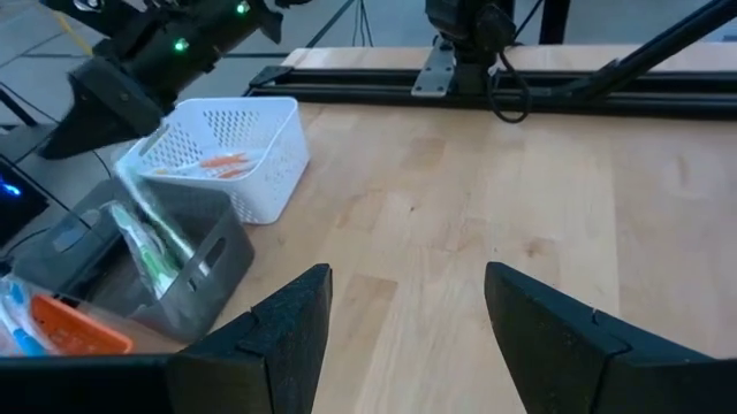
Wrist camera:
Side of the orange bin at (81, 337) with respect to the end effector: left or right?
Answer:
left
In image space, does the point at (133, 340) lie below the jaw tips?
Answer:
yes
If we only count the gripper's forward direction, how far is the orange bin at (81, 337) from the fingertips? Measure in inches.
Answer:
about 7.6 inches
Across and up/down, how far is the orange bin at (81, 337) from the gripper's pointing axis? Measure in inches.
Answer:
left: 11.4 inches, down: 7.1 inches
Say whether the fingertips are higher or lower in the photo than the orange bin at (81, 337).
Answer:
higher
